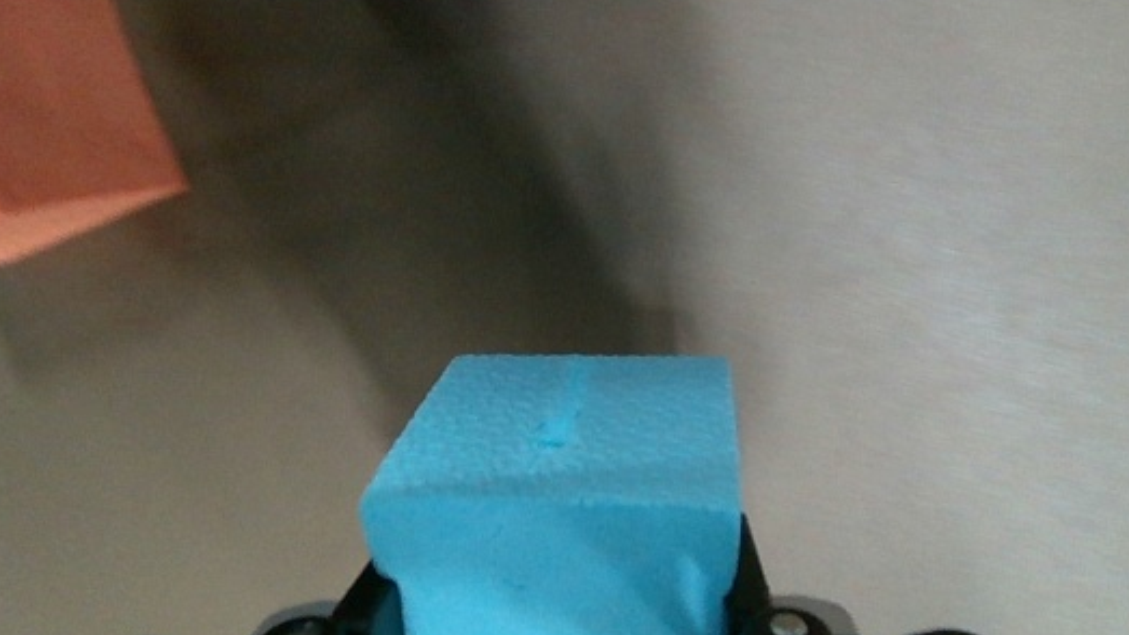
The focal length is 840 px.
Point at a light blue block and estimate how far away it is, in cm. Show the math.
Position in the image: (551, 512)
Opposite edges: (374, 559), (735, 559)
Size in pixels = 735 - 374 = 361 px
Physical size ≈ 5.4 cm
Depth = focal length × physical size / size in pixels = 840 × 5.4 / 361 = 12.6 cm
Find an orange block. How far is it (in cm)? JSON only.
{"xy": [48, 137], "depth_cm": 17.5}
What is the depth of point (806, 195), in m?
0.20
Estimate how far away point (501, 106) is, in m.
0.20
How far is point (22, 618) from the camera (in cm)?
23.8
